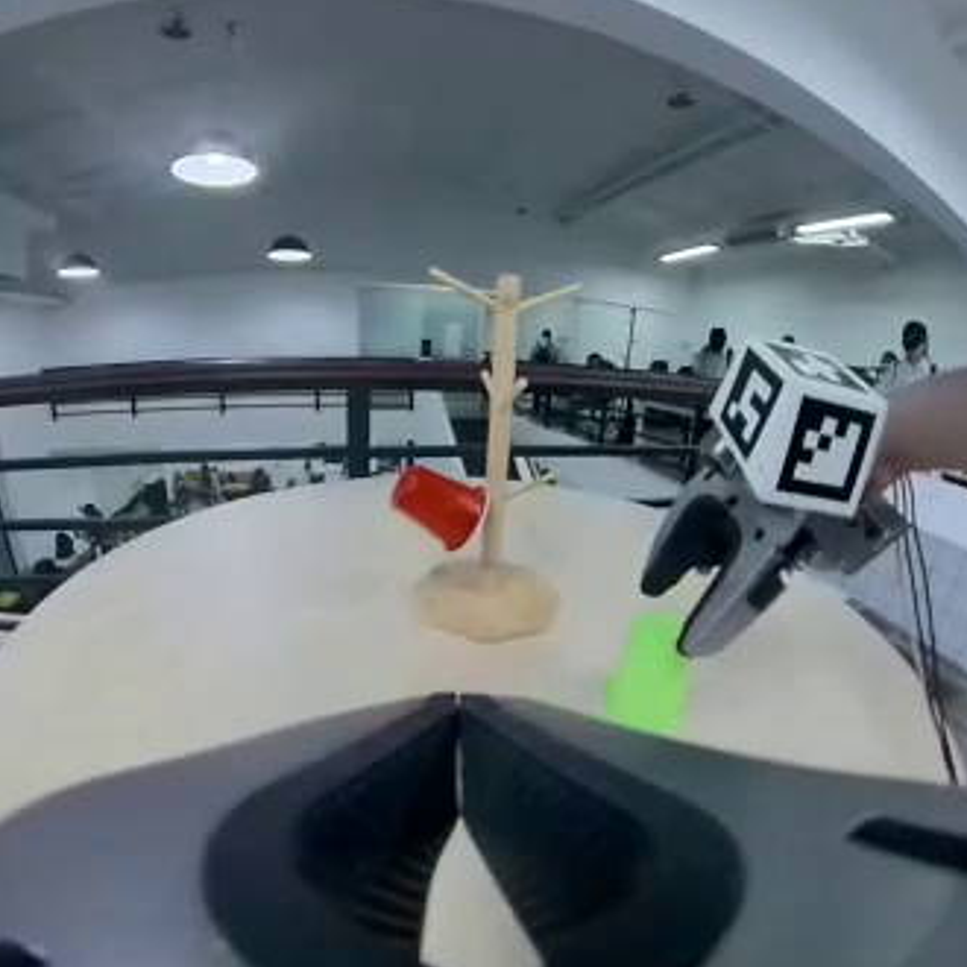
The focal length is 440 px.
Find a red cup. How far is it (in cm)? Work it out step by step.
Location: (443, 505)
Opposite edges: (404, 470), (475, 528)
Apparent size = √((475 − 404)² + (528 − 470)²) = 92 px
Real size ≈ 8.7 cm
Distance from the camera = focal length × real size ÷ apparent size = 440 × 8.7 ÷ 92 = 41.6 cm
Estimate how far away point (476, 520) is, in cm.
42.4
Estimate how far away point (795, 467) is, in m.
0.197
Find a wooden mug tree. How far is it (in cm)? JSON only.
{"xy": [496, 599], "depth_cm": 47.1}
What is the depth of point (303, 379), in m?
1.045
